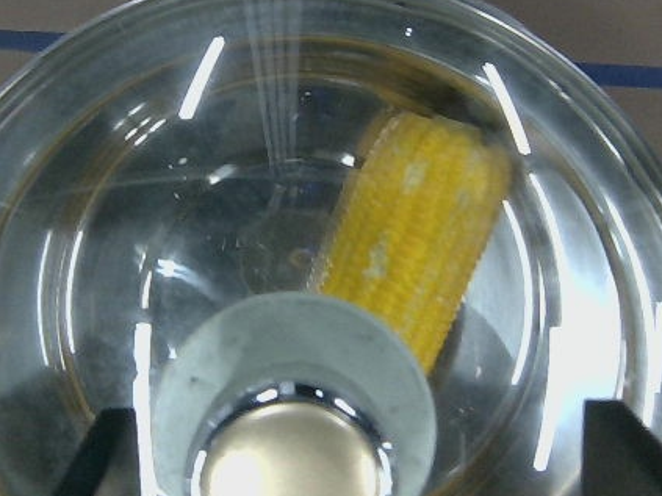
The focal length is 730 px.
Along the approach direction, how far must the gripper still advance to reach the corn located at (418, 210)?

8.7 cm

Robot: what's my move to the lid located at (99, 235) in my own frame, on all axes?

8.7 cm left, 1.6 cm up, 11.2 cm forward

how far left or right do the fingers have to go to be in line with the corn located at (418, 210)

2.7 cm right

